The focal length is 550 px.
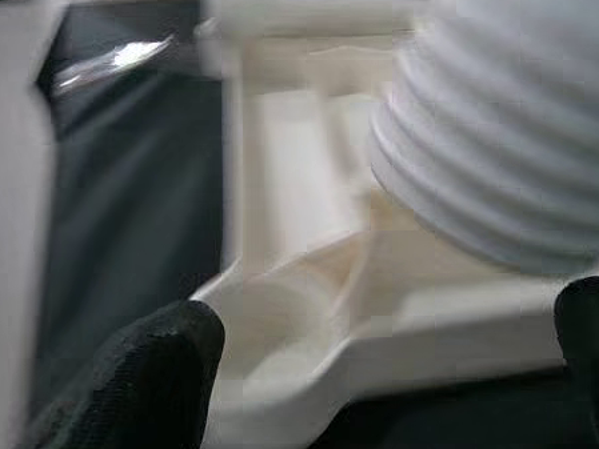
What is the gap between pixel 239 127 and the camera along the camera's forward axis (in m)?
0.293

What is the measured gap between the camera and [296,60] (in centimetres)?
34.0

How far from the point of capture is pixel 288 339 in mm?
162

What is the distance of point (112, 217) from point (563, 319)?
0.707 feet

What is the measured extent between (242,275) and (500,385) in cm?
9.4

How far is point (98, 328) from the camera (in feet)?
0.663

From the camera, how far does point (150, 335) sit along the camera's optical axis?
0.081 m

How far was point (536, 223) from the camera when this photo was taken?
8.8 cm

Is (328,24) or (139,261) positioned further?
(328,24)

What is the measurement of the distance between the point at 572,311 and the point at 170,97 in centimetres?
32.2

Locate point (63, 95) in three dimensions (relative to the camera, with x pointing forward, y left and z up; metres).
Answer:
(0.391, 0.158, 0.087)

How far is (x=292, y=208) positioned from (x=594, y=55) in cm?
17.7

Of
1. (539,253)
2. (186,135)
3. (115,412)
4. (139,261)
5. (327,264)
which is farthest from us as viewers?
(186,135)

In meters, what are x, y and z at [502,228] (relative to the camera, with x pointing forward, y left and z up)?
(0.089, -0.034, -0.001)

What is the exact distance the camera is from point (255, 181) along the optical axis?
251mm

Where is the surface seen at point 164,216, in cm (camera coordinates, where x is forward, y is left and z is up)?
(25.7, 6.0, 0.3)

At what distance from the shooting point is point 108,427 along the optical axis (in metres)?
0.065

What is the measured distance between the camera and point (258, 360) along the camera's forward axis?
0.159 meters

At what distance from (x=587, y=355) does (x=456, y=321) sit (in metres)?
0.078

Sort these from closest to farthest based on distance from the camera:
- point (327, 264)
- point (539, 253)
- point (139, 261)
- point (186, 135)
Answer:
point (539, 253) → point (327, 264) → point (139, 261) → point (186, 135)

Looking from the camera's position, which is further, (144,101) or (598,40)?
(144,101)

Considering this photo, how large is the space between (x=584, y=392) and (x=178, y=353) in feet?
0.210
